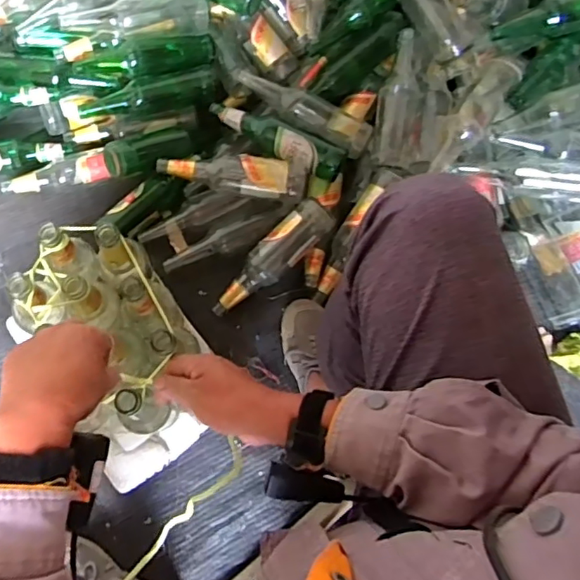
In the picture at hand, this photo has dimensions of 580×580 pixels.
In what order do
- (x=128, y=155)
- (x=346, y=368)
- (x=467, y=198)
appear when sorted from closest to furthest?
(x=467, y=198), (x=346, y=368), (x=128, y=155)

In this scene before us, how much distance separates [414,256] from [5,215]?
0.82 metres

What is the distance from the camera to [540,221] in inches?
41.60

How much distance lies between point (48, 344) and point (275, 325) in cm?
57.0

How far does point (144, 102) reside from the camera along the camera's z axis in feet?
3.16

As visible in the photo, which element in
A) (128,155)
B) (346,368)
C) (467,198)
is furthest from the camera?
(128,155)

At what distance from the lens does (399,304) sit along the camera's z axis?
0.52 meters

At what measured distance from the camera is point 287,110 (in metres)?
0.99

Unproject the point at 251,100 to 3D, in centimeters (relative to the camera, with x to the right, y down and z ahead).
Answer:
(-8.2, -39.2, 107.4)

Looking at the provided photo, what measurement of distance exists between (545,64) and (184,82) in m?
0.66

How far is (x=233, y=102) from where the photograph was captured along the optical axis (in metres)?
1.07

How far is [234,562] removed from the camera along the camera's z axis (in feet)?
2.87

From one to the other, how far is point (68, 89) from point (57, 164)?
0.15 meters

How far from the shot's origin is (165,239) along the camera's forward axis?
1003 millimetres

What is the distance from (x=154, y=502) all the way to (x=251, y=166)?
0.58 meters

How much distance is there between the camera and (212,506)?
89.1cm

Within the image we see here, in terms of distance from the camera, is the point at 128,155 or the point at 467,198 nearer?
the point at 467,198

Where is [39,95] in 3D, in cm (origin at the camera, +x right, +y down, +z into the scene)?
(-47.4, -36.9, 92.1)

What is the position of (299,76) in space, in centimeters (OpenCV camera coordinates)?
(1.7, -45.0, 110.2)

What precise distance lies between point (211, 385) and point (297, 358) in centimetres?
42.6

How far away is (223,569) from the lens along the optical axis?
0.86 meters

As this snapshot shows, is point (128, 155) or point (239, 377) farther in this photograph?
point (128, 155)

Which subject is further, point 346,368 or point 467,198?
point 346,368
